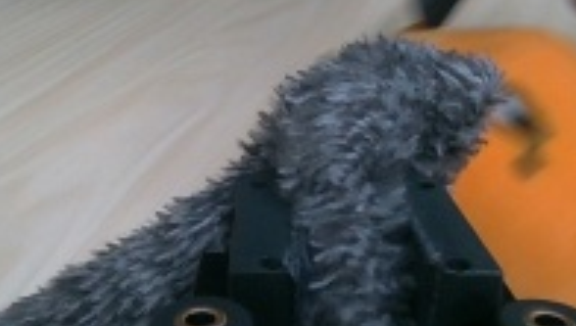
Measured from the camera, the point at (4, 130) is 26 centimetres away.
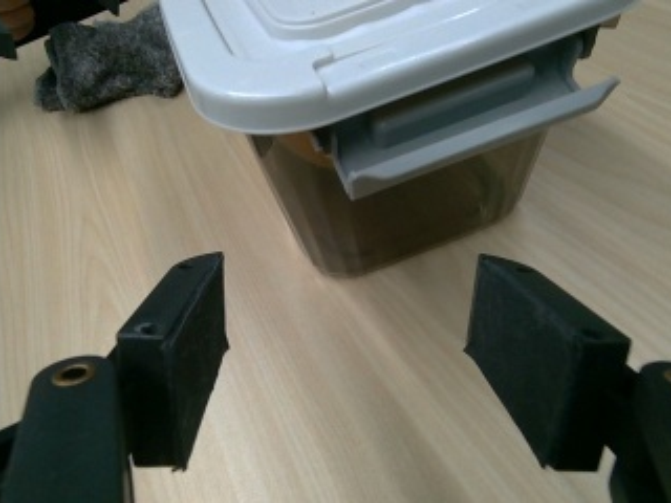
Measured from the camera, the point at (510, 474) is 18 centimetres away.
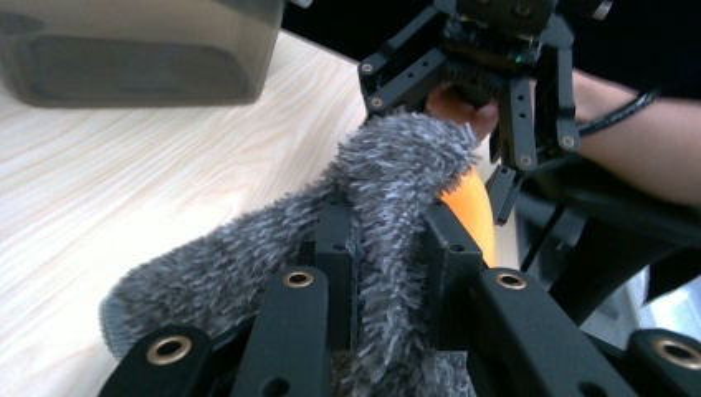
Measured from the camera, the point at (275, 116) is 36 centimetres away.
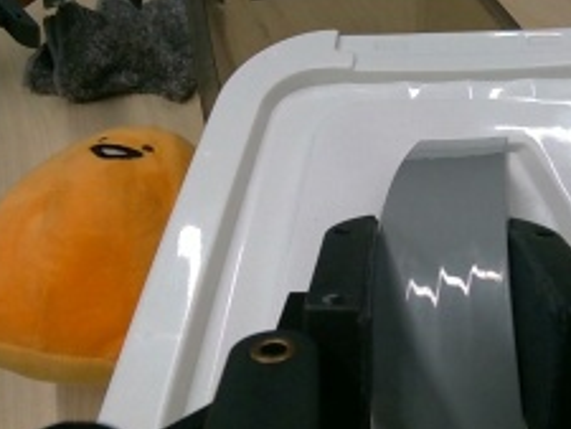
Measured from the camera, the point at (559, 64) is 17 centimetres away.
